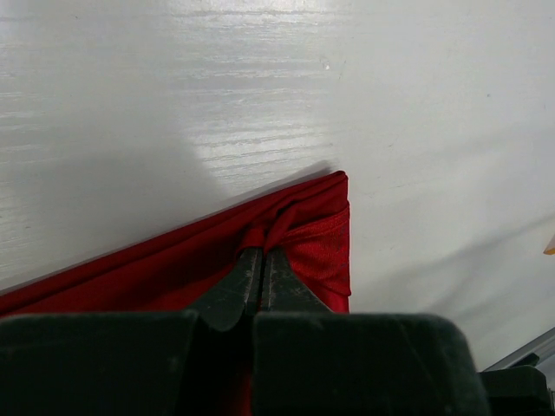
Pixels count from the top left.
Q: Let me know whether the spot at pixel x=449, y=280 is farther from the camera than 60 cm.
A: No
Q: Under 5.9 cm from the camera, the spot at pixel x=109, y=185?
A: No
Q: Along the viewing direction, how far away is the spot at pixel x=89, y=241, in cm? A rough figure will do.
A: 12 cm
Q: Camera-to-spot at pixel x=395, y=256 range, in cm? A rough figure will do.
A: 22 cm
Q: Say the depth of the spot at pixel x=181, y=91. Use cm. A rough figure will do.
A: 11 cm
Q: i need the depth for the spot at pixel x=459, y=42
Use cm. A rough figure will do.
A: 16 cm
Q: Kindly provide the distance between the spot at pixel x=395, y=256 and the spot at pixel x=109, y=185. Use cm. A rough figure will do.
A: 17 cm
